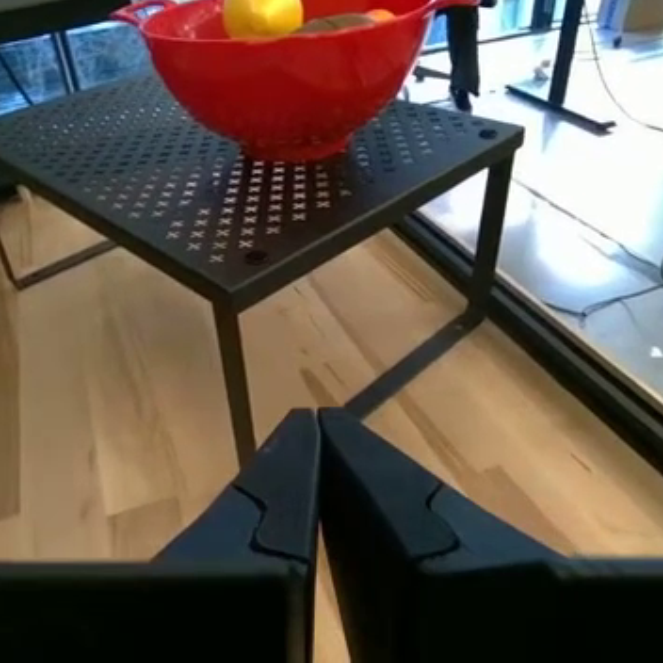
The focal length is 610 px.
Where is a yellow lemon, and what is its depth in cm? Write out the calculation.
Position in the image: (247, 12)
Endpoints: (223, 11), (302, 11)
Span in pixels = 302 − 223 = 79 px
Physical span ≈ 4.1 cm
Depth = focal length × physical span / span in pixels = 610 × 4.1 / 79 = 31.7 cm
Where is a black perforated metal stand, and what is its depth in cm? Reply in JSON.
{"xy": [236, 221], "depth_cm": 28.3}
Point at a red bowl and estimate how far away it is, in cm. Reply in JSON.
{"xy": [285, 91], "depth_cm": 27.3}
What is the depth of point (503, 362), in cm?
39.0
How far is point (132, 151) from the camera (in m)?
0.368
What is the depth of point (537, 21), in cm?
378.4
